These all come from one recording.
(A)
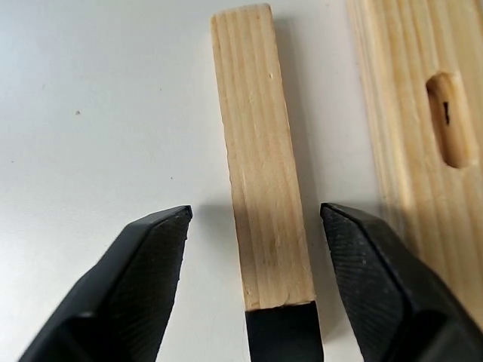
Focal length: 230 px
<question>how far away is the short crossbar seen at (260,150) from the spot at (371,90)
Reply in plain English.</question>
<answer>About 5.5 cm, straight-line.</answer>
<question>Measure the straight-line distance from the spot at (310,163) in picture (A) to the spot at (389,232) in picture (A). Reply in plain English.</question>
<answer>Somewhere around 5.1 cm.</answer>
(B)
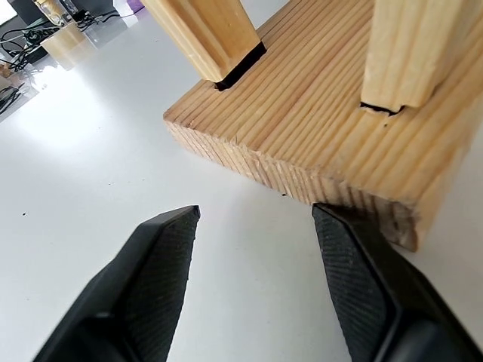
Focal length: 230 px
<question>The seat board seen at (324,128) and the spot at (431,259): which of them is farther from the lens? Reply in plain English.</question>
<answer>The seat board seen at (324,128) is farther.</answer>
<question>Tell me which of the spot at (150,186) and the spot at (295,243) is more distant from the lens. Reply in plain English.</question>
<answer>The spot at (150,186), by depth.</answer>
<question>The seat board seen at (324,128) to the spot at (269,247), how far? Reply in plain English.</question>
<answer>roughly 5.8 cm</answer>
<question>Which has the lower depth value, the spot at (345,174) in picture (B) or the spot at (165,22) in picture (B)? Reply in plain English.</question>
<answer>The spot at (345,174) in picture (B), it seems.</answer>
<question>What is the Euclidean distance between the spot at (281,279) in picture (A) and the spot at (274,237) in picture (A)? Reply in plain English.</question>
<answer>It comes to 1.6 cm.</answer>
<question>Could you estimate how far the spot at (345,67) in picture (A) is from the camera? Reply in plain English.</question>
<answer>It's about 11.0 cm away.</answer>
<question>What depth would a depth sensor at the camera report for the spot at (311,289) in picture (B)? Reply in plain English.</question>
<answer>It's about 8.5 cm away.</answer>
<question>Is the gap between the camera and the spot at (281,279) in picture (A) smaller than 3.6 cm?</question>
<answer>no</answer>
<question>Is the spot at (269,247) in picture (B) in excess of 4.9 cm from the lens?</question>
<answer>yes</answer>
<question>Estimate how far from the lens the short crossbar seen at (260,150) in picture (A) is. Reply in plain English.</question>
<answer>Roughly 9.6 cm.</answer>
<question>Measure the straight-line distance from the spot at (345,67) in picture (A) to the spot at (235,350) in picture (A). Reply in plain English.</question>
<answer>It comes to 14.0 cm.</answer>
